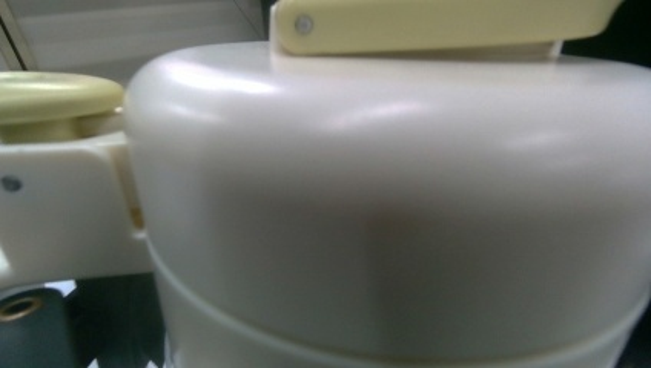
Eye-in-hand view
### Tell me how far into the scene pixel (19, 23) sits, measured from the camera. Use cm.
96.5 centimeters

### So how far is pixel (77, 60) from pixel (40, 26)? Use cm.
11.7 centimeters

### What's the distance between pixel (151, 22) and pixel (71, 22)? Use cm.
22.5 centimeters

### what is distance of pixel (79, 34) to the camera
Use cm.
105.1 centimeters

